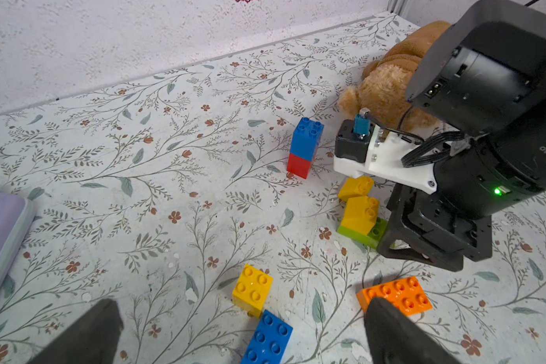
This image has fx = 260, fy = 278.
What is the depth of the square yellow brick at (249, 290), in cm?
24.5
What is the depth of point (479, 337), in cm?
27.0
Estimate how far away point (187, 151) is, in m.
0.42
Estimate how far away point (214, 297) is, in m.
0.29
